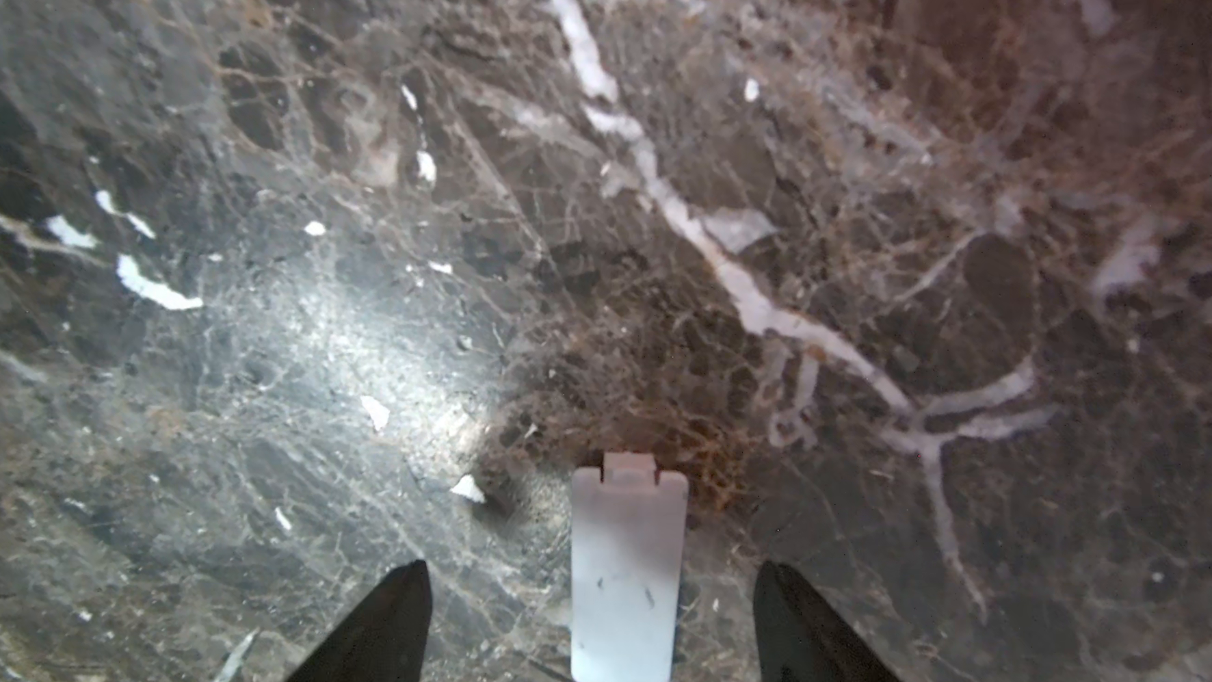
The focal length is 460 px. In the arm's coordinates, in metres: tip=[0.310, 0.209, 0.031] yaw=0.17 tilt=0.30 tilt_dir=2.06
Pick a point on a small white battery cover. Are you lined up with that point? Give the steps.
Small white battery cover: at (627, 501)
Where the gripper would land: (587, 559)
Offset right in the image ≈ 0.009 m
Offset up in the image ≈ 0.015 m
Image right, in the arm's axes = (cos(yaw), sin(yaw)) = (cos(0.17), sin(0.17)) = (0.986, 0.169)
Image up, in the arm's axes = (-sin(yaw), cos(yaw)) = (-0.169, 0.986)
Move = offset right * image right + offset up * image up = 0.009 * (0.986, 0.169) + 0.015 * (-0.169, 0.986) = (0.006, 0.016) m
New position = tip + move = (0.310, 0.209) + (0.006, 0.016) = (0.316, 0.225) m
Length of the move = sqrt(0.006^2 + 0.016^2) = 0.017 m
Lined up (within 0.02 m)? 0.017 < 0.02, so yes
